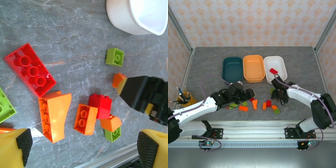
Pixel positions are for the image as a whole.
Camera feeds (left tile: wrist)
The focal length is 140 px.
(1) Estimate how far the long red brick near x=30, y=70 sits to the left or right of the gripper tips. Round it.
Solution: 0.07 m to the left
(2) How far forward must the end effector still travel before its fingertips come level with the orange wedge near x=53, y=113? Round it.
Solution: ~0.08 m
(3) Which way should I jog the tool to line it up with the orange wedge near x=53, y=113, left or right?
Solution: left
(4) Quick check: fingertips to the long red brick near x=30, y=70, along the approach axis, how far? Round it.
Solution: ~0.09 m
